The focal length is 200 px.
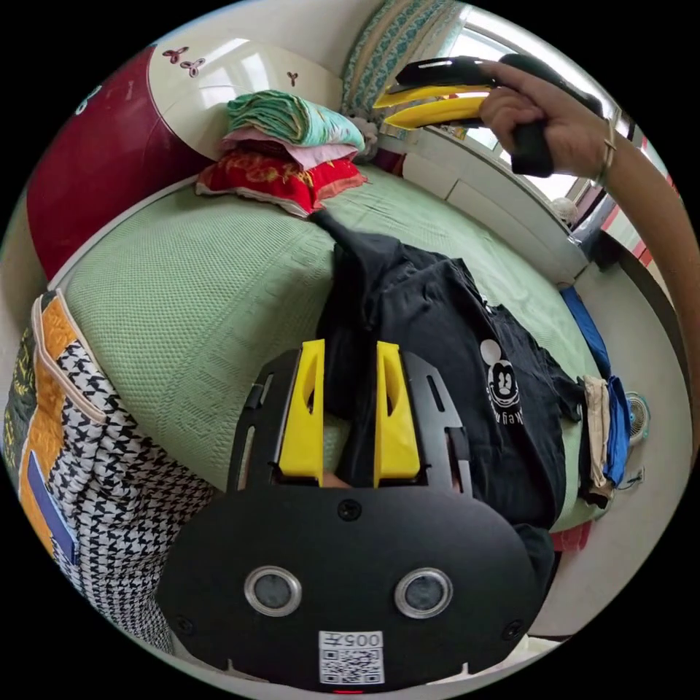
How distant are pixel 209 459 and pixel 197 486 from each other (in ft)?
0.962

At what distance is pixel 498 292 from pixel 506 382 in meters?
0.398

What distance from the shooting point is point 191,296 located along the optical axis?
0.804 ft

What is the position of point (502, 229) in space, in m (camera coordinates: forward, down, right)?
(1.159, -0.987, 1.168)

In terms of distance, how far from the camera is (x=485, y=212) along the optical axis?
1.122 meters

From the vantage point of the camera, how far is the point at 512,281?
70.9 centimetres

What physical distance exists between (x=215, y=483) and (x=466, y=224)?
57.83 inches

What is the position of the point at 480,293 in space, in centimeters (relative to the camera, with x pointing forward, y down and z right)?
(49.9, -17.7, 36.2)

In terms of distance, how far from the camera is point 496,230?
46.68 inches

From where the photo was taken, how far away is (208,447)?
0.185 meters

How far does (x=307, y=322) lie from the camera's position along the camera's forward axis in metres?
0.290

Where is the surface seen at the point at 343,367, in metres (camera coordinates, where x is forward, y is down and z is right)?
(0.239, 0.013, -0.011)

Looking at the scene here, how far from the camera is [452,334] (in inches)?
12.53

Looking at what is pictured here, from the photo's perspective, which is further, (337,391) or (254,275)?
(254,275)

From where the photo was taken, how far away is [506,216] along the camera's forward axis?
1072mm

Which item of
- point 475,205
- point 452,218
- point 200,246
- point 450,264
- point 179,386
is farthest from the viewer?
point 475,205

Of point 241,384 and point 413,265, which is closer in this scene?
point 241,384

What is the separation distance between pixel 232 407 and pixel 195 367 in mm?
69

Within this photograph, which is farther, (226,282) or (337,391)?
(226,282)

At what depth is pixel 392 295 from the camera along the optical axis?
0.957 feet

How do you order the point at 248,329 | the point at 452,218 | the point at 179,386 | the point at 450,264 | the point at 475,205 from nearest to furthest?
the point at 179,386
the point at 248,329
the point at 450,264
the point at 452,218
the point at 475,205

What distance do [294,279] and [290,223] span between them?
0.710ft

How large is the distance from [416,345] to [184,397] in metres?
0.308
